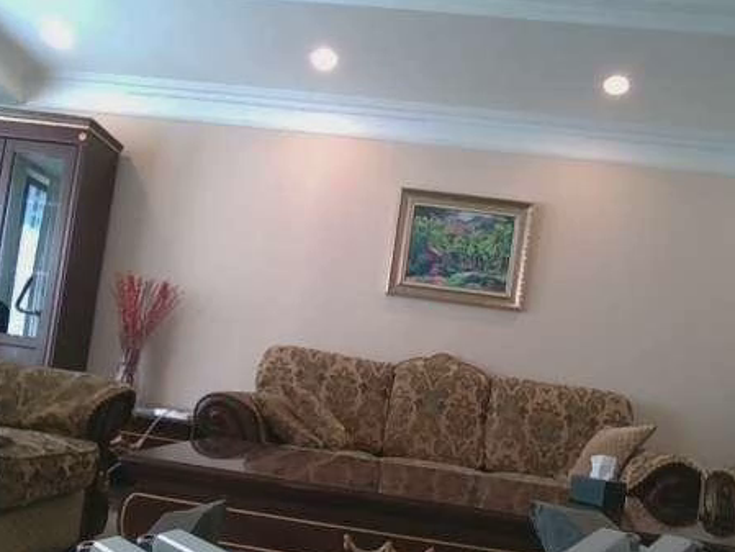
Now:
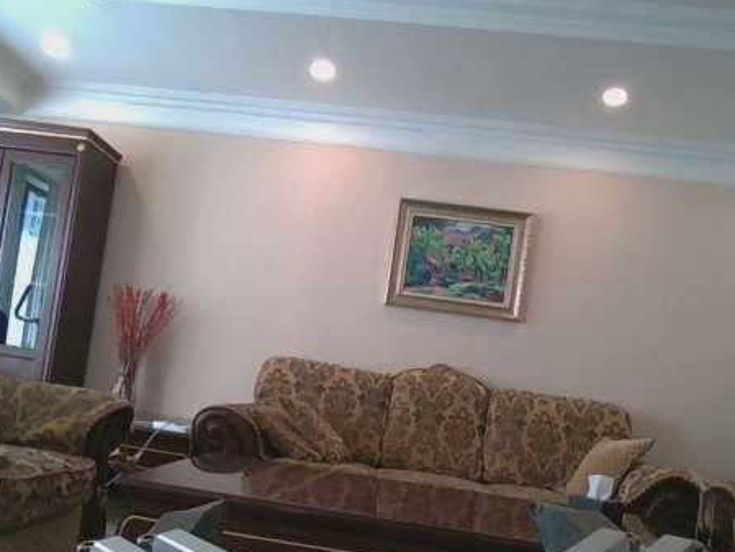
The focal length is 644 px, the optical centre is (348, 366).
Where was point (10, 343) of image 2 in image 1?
[12, 332]
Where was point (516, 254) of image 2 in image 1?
[517, 244]
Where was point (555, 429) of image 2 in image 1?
[557, 418]
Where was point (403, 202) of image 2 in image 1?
[404, 191]
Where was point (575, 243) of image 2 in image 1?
[576, 232]
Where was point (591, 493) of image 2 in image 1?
[594, 473]
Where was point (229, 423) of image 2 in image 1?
[231, 410]
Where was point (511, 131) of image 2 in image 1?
[512, 121]
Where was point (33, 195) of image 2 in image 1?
[34, 186]
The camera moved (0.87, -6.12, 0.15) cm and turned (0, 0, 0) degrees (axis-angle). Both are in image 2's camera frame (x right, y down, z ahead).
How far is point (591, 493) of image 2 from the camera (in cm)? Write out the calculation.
Match in image 1: (594, 473)
Lens distortion: small
Without the rotation = (594, 473) rotated by (0, 0, 0) degrees = (594, 473)
Disparity in y = 473 − 493 = -20 px
Pixels from centre = 473 − 366 = 107 px
Depth = (focal length × move down − pixels from centre × move ahead) ÷ disparity = (644 × (-6.12) − 107 × 0.15) ÷ (-20) = (-3941.28 − 16.05) ÷ (-20) = -3957.33 ÷ (-20) = 197.9 cm
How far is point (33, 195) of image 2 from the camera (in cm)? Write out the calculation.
Match in image 1: (34, 186)
Lens distortion: small
Without the rotation = (34, 186) rotated by (0, 0, 0) degrees = (34, 186)
Disparity in y = 186 − 195 = -9 px, too small to triangulate
Depth ≈ 366.6 cm
